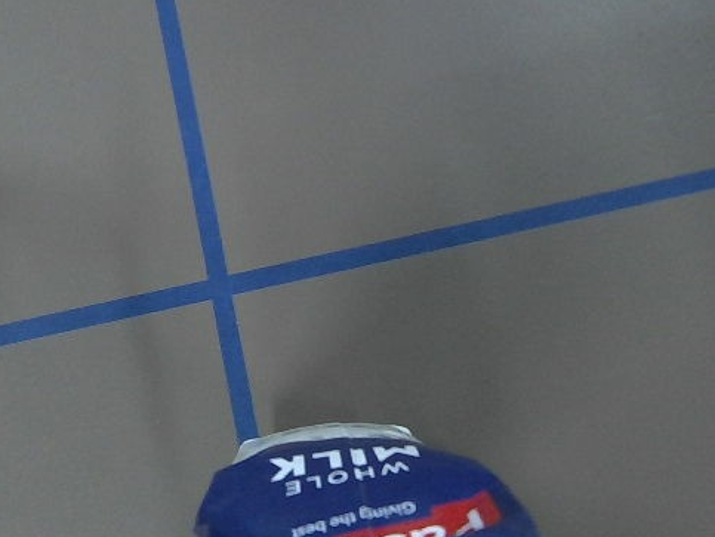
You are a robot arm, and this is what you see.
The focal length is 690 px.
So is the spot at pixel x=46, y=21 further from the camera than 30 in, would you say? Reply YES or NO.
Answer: NO
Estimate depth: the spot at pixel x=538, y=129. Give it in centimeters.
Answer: Roughly 34.9 cm.
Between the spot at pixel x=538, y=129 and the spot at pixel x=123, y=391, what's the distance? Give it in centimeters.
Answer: ~23.8 cm
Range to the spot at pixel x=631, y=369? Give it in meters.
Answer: Estimated at 0.332 m.
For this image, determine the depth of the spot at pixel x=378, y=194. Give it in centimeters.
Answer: That's 33.9 cm.
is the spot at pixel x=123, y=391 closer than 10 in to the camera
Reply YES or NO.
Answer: NO
